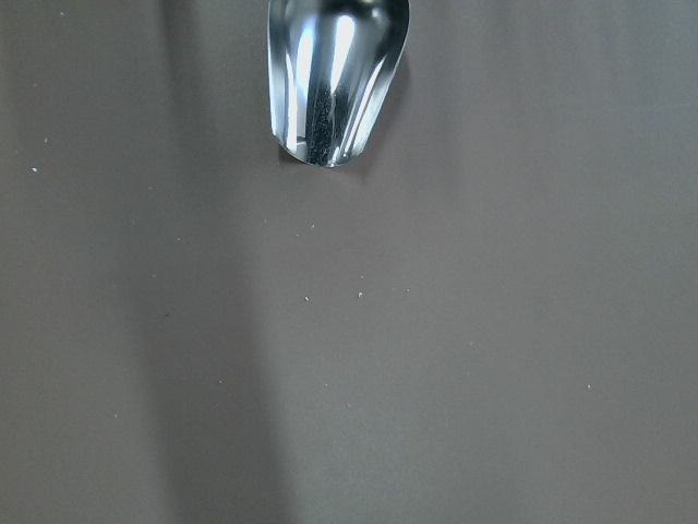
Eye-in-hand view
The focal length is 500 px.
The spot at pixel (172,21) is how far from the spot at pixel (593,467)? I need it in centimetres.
46.9 centimetres.

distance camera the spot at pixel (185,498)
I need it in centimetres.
38.5 centimetres.

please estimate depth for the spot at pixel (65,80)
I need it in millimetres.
377 millimetres.

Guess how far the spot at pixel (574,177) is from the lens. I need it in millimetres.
386 millimetres.

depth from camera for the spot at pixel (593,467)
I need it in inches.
15.4 inches.

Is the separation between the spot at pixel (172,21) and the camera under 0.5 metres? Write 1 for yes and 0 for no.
1

